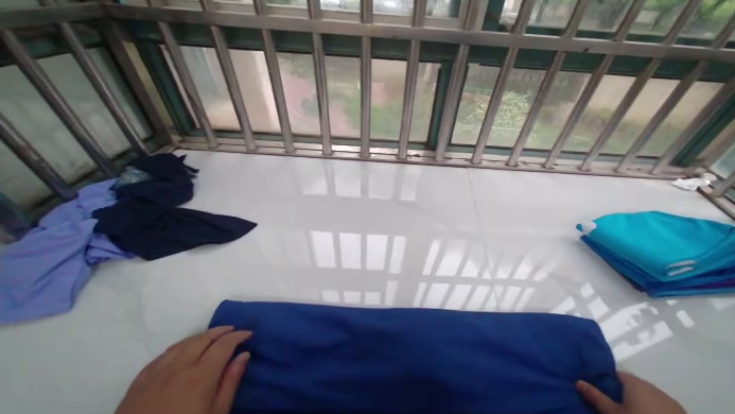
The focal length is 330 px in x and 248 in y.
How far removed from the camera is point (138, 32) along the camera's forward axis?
688mm

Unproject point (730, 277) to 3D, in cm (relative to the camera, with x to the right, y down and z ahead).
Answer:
(62.8, 16.5, 53.6)

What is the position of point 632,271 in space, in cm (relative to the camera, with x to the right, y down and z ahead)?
(46.3, 15.1, 56.1)

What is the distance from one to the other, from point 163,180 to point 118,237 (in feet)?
0.586

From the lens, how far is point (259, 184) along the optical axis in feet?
3.355

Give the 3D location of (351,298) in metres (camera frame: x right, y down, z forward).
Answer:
(-0.063, 0.581, 1.824)

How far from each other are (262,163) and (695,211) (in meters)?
1.137

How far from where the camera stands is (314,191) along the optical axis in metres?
1.042

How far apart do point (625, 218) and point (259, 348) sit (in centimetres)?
69.6

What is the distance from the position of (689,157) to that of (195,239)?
1.223 m

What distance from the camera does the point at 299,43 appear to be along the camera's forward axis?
668 millimetres

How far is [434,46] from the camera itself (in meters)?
0.618

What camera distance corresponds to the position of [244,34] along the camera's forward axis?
0.670 m

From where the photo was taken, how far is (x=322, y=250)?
1408 mm

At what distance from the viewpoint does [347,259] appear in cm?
147.1

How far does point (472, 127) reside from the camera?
5.222 m
